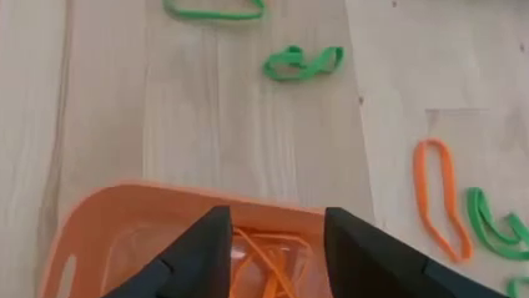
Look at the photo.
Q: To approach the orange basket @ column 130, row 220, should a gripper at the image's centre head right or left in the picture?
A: left
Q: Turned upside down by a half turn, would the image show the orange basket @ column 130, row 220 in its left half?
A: no
